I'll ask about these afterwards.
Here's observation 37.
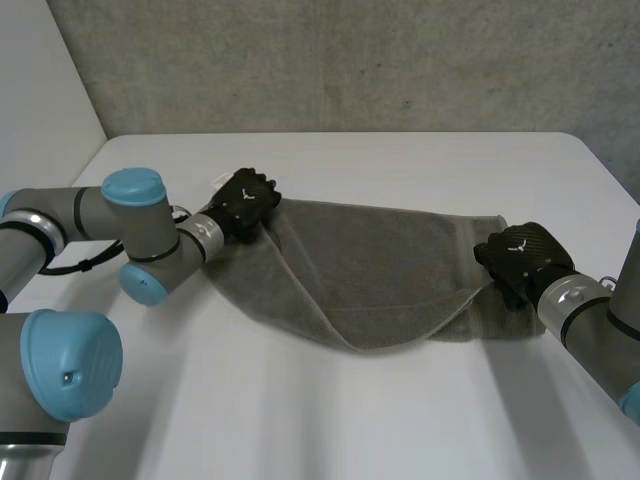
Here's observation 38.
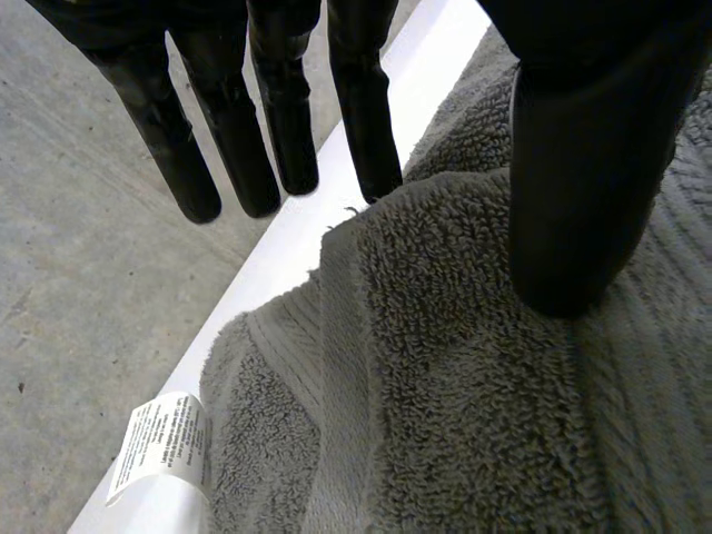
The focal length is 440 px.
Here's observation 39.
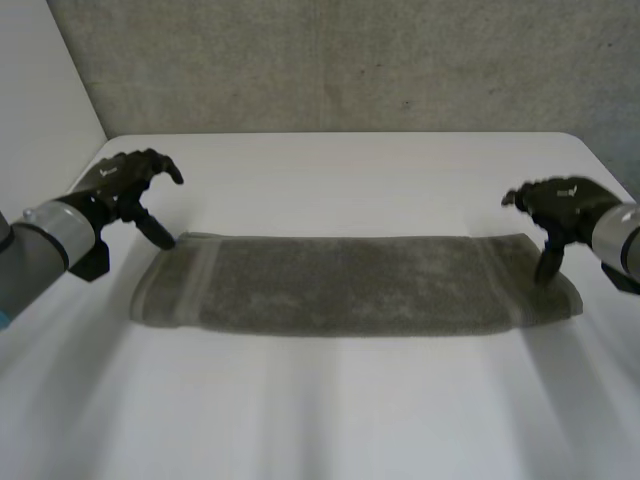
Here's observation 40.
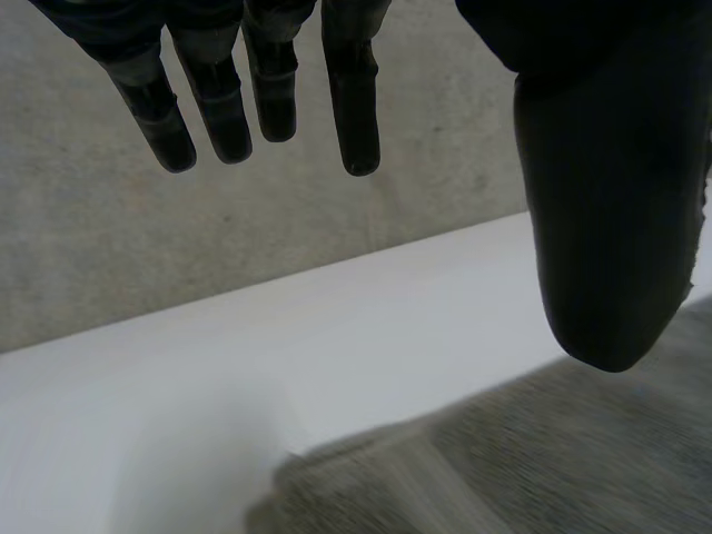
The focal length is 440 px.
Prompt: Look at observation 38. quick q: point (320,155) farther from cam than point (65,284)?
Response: Yes

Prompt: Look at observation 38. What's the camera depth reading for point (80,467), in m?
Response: 0.380 m or so.

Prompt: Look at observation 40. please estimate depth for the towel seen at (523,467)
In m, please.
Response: Around 0.265 m.

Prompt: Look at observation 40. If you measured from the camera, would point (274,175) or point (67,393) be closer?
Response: The nearer one is point (67,393).

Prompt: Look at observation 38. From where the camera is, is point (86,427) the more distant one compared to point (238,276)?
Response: No

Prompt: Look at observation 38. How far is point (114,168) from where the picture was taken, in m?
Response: Around 0.440 m.

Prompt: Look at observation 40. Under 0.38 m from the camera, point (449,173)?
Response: No

